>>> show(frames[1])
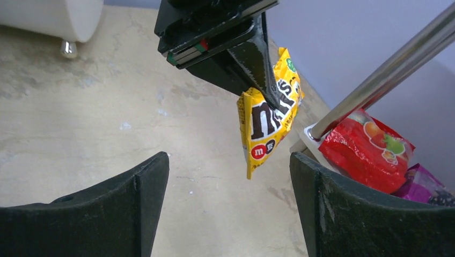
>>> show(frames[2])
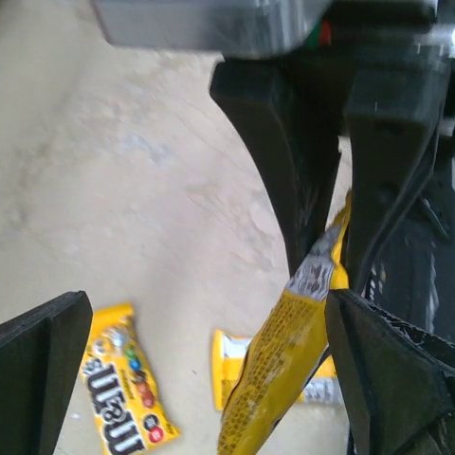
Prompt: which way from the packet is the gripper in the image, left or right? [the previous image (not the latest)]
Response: left

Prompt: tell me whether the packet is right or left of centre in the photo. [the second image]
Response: left

